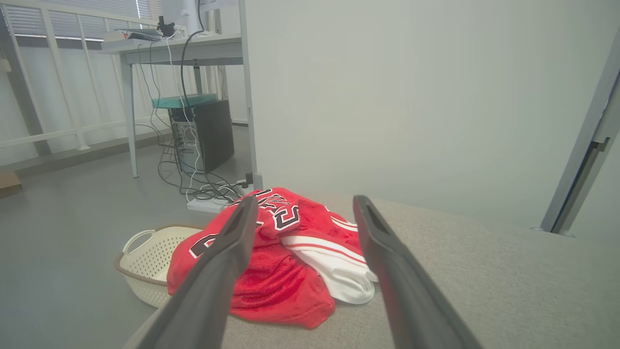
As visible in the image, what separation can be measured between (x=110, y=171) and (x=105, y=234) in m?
0.883

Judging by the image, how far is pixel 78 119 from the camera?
5.780 ft

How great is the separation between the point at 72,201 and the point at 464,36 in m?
1.961

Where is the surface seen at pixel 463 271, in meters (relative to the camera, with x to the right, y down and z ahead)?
(0.196, 0.130, 0.296)

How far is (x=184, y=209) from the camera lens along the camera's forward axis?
4.214 ft

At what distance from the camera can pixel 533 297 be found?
254mm

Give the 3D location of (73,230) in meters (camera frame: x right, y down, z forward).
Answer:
(-1.102, 0.292, 1.073)

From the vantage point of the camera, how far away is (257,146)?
0.955 m

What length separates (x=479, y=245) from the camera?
1.146 ft

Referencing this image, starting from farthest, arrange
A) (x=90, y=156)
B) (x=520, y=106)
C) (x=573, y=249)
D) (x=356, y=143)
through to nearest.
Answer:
(x=90, y=156), (x=356, y=143), (x=520, y=106), (x=573, y=249)

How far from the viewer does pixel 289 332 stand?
9.17 inches

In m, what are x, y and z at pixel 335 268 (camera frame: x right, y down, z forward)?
(0.028, 0.105, 0.250)

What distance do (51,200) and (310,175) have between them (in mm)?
1579

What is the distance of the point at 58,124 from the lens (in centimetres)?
166.3

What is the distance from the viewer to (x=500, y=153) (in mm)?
612

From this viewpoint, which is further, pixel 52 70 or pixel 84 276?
pixel 52 70

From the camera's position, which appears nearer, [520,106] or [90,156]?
[520,106]

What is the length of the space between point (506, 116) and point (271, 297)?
685mm

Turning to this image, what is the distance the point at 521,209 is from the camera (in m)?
0.631

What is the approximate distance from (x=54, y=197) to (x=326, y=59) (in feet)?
5.807

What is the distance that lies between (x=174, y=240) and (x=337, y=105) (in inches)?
28.83

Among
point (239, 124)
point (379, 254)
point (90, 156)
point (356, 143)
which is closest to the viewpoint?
point (379, 254)

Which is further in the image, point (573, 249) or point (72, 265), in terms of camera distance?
point (72, 265)
